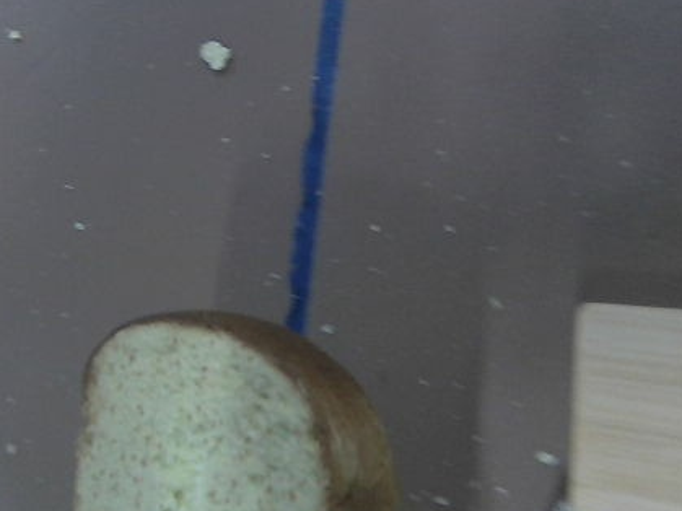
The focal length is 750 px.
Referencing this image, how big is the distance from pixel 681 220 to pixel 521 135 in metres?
0.057

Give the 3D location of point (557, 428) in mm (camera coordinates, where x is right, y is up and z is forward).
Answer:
(69, -55, 251)

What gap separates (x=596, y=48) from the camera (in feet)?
0.851

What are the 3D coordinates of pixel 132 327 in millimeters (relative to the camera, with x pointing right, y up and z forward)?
(-49, -17, 177)

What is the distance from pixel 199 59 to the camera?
329 mm

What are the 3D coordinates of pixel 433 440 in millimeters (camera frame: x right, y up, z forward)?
(32, -64, 268)

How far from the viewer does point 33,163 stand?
1.207 ft

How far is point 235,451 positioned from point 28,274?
0.243 meters

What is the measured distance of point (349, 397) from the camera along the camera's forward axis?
165 millimetres

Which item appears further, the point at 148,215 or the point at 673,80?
the point at 148,215

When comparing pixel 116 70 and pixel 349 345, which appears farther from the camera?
pixel 116 70

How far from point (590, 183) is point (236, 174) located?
0.456ft

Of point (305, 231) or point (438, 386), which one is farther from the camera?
point (305, 231)

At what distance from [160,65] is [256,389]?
224 millimetres

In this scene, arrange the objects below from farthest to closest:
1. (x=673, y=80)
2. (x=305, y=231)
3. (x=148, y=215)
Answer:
1. (x=148, y=215)
2. (x=305, y=231)
3. (x=673, y=80)

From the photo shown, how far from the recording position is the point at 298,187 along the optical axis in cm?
30.1

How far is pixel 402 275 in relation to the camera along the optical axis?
0.917 ft

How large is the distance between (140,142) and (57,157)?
0.173 feet

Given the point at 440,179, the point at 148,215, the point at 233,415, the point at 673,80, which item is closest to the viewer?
the point at 233,415

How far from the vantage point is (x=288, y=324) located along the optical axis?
0.296 m

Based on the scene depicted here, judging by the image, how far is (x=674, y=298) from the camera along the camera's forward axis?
0.242 m

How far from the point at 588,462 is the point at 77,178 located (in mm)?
253

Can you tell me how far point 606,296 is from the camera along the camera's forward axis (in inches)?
9.84
